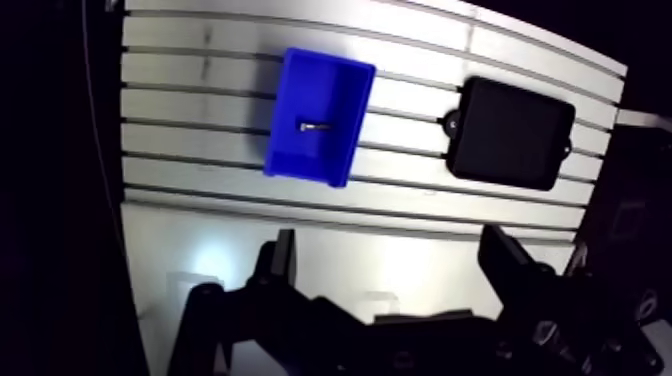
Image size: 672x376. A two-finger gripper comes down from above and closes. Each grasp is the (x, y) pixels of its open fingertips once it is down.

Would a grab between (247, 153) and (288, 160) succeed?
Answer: No

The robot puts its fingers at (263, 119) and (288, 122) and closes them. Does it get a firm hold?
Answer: Yes

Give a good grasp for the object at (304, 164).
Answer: [[256, 107], [298, 115]]

